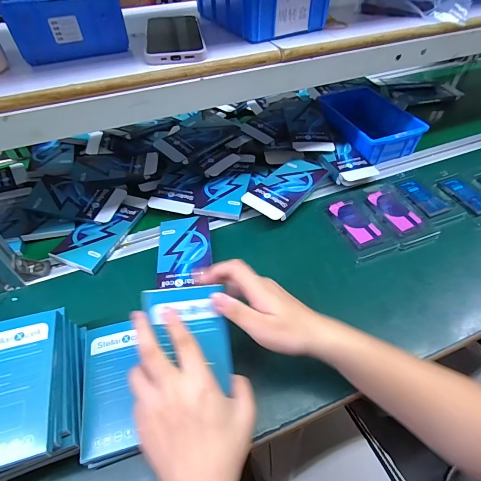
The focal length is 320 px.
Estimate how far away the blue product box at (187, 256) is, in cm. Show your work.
Edge pixels: (184, 218), (184, 286)
True size: about 10.1 cm
Apparent size = 286 - 218 = 68 px
Distance = focal length * true size / apparent size = 320 * 10.1 / 68 = 47.5 cm
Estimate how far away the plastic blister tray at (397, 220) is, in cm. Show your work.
Edge pixels: (378, 186), (422, 242)
True size: about 11.6 cm
Apparent size = sqrt((422 - 378)^2 + (242 - 186)^2) = 71 px
Distance = focal length * true size / apparent size = 320 * 11.6 / 71 = 52.3 cm
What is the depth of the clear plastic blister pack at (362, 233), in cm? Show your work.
Edge pixels: (340, 200), (379, 254)
True size: about 10.4 cm
Apparent size = sqrt((379 - 340)^2 + (254 - 200)^2) = 67 px
Distance = focal length * true size / apparent size = 320 * 10.4 / 67 = 49.7 cm
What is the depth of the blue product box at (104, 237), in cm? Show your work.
Edge pixels: (132, 196), (70, 267)
True size: about 14.7 cm
Apparent size = sqrt((132 - 70)^2 + (267 - 196)^2) = 94 px
Distance = focal length * true size / apparent size = 320 * 14.7 / 94 = 50.0 cm
